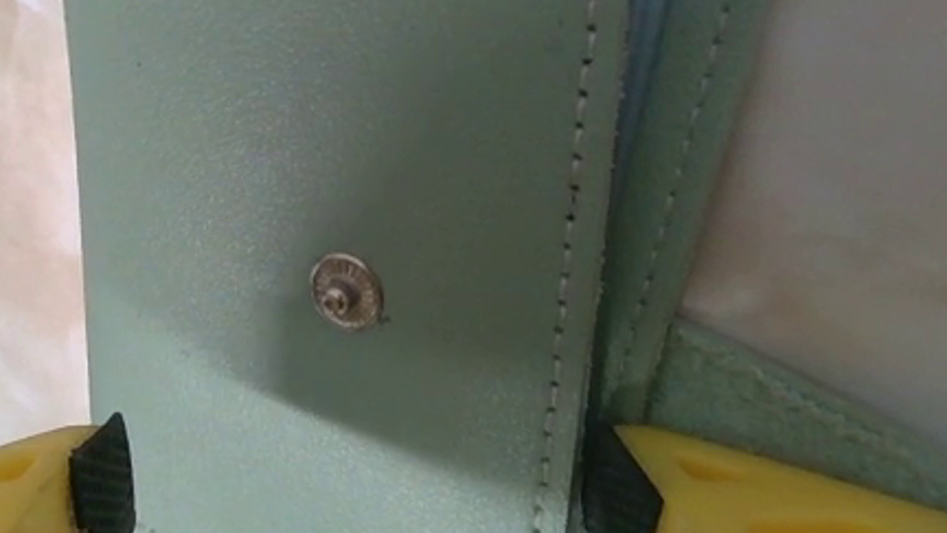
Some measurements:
Which way, up or down in the wrist camera picture, should the jaws move so they point straight at the silver snap?
Up.
Compute the left/right, up/down and forward/back components of the move to the wallet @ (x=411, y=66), in the hand frame. Use cm.
Right: 0.5 centimeters / up: 4.3 centimeters / forward: 1.0 centimeters.
How far must the jaws travel forward to reach the level of the silver snap? Use cm.
About 0.9 centimeters.
How far must I translate sideways so my jaws align with the silver snap? Use cm.
Left: 0.1 centimeters.
